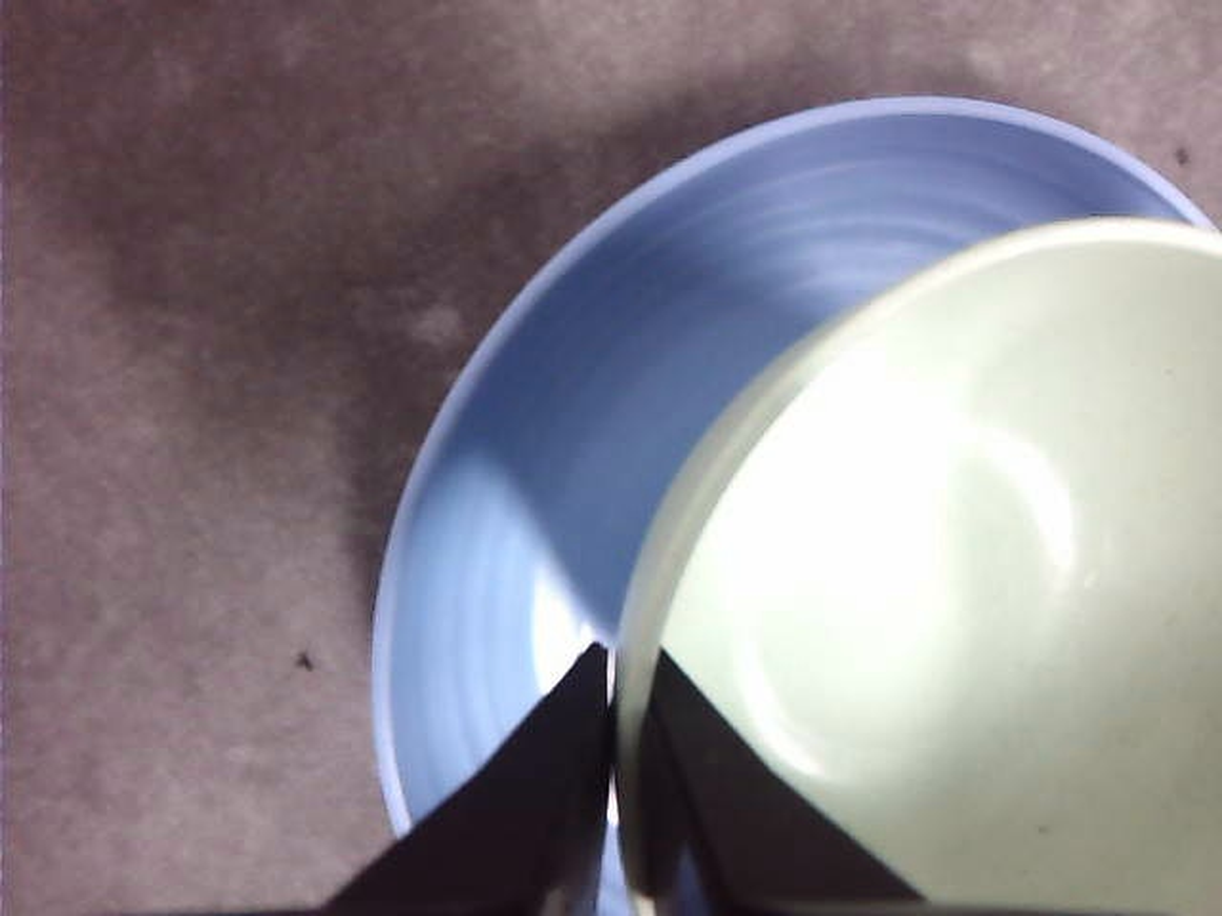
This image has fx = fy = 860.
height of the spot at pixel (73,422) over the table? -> ~0.0 centimetres.
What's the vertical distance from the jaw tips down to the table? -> ~5.6 centimetres.
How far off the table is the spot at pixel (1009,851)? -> ~4.1 centimetres.
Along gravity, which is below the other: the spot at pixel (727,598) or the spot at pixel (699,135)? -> The spot at pixel (699,135).
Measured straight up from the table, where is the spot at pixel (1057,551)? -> ~2.8 centimetres.
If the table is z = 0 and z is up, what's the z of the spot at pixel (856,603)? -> ~2.1 centimetres.
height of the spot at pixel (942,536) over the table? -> ~2.2 centimetres.
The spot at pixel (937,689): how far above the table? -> ~2.4 centimetres.
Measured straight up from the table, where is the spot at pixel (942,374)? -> ~3.4 centimetres.
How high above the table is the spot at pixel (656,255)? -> ~1.6 centimetres.
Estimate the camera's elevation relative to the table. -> ~17.0 centimetres.
